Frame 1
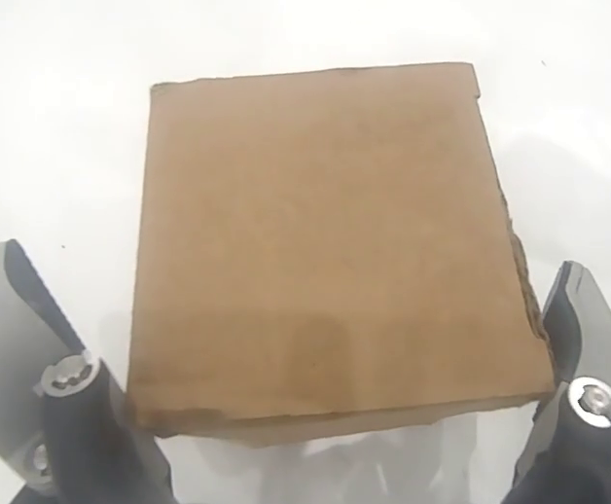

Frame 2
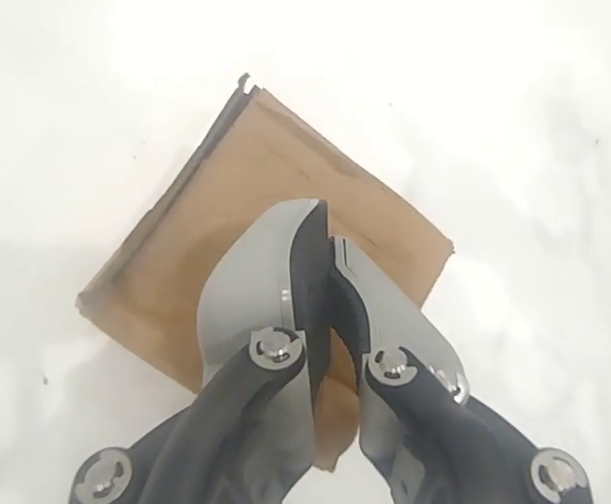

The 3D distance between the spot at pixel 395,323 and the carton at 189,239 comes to 7.1 cm.
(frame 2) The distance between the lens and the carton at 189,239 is 14.2 cm.
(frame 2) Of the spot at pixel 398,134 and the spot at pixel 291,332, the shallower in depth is the spot at pixel 291,332.
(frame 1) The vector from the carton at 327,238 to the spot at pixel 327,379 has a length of 2.8 cm.
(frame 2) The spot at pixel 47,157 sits 18.8 cm from the camera.
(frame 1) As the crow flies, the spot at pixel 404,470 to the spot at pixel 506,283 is 9.3 cm.
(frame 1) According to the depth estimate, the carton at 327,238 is 9.6 cm from the camera.
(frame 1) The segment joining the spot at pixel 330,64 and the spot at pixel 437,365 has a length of 17.4 cm.
